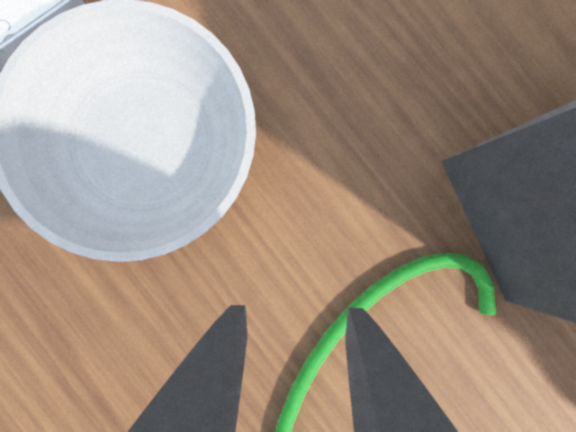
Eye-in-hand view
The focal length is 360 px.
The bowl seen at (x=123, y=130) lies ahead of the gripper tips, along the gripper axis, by 6.8 centimeters.
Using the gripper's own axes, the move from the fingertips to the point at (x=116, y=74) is 7.1 centimeters left, 5.1 centimeters up and 7.7 centimeters forward.
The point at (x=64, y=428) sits 11.4 centimeters from the gripper's fingertips.
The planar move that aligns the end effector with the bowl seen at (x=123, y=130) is 6.8 centimeters left and 3.1 centimeters up.
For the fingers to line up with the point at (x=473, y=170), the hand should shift 6.3 centimeters right.
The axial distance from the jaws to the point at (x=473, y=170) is 5.5 centimeters.
